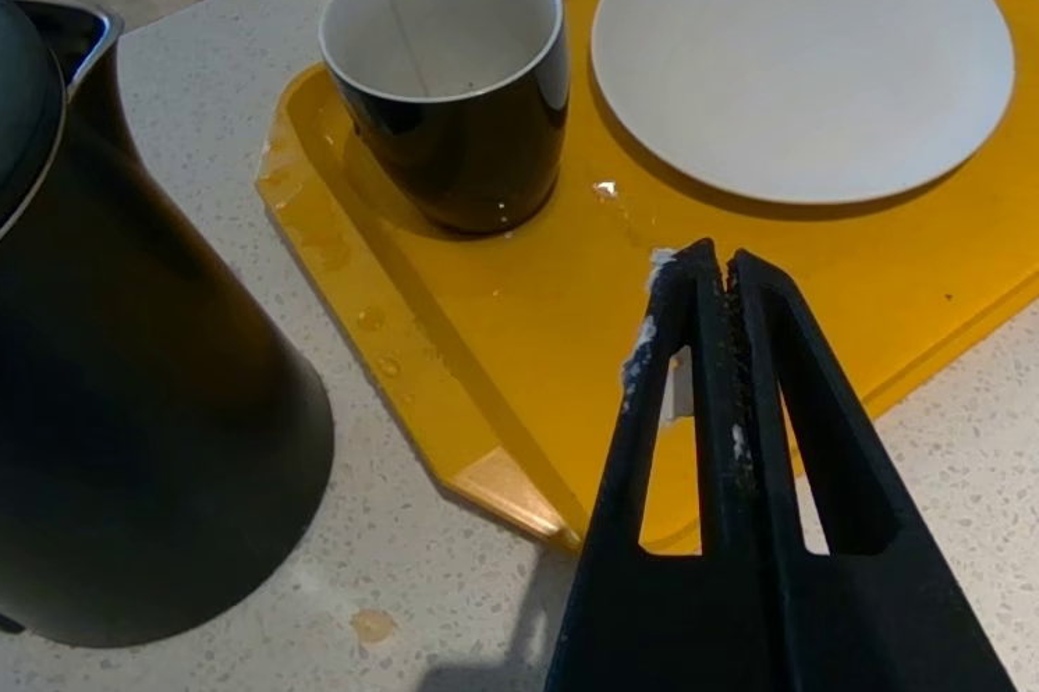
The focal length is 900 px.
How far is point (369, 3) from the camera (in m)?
0.352
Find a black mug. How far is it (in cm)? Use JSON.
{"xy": [443, 17], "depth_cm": 37.6}
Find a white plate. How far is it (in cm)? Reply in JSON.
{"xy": [801, 52], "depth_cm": 45.4}
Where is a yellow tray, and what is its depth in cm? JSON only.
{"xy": [486, 320], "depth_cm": 38.0}
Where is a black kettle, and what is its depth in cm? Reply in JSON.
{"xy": [41, 425], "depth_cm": 22.0}
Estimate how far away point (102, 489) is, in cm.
24.7
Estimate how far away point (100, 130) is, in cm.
22.3
